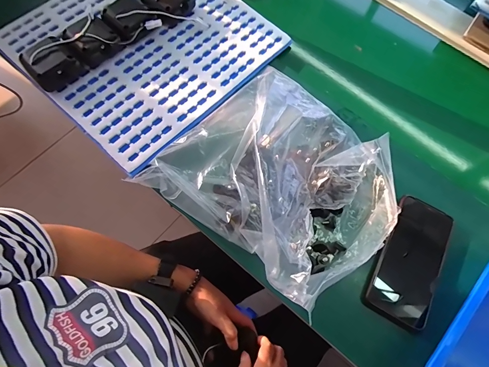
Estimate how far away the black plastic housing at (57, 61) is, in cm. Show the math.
Edge pixels: (35, 44), (67, 85)
Actual span ≈ 7.6 cm
Span in pixels = √((67 − 35)² + (85 − 44)²) = 52 px
Focal length ≈ 300 px
Depth = focal length × actual span / span in pixels = 300 × 7.6 / 52 = 43.8 cm
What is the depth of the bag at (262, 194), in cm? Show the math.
Edge pixels: (205, 120), (376, 251)
Actual span ≈ 28.1 cm
Span in pixels = √((376 − 205)² + (251 − 120)²) = 215 px
Depth = focal length × actual span / span in pixels = 300 × 28.1 / 215 = 39.2 cm
